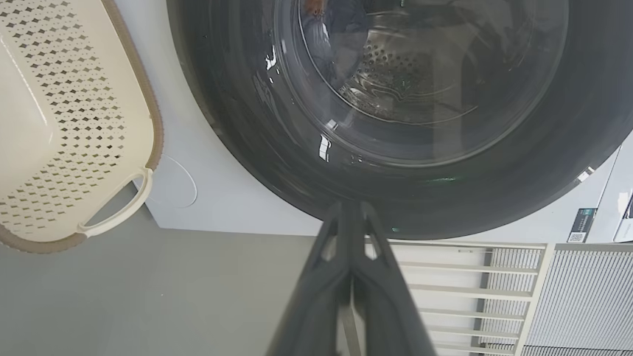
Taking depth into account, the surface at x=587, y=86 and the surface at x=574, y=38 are 4.7 centimetres apart.
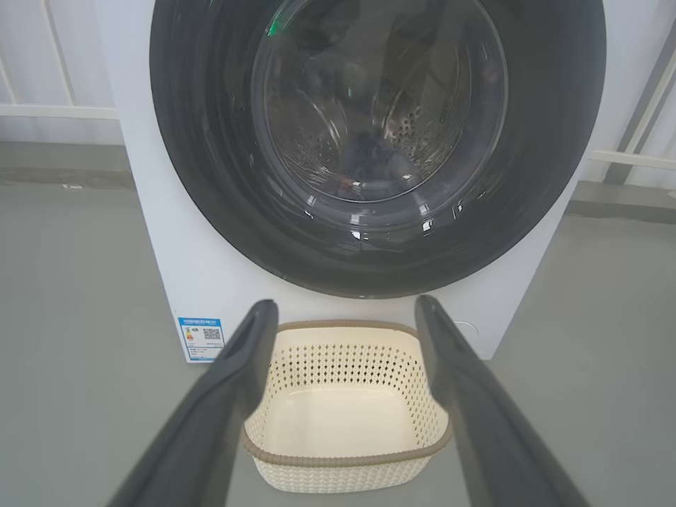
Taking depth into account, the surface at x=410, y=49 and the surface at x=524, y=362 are 62.1 centimetres apart.
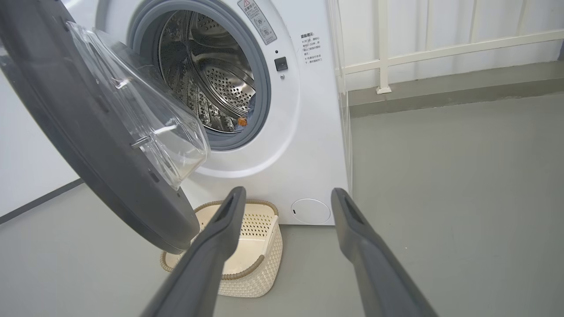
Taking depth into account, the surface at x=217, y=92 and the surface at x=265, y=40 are 44.0 centimetres apart.
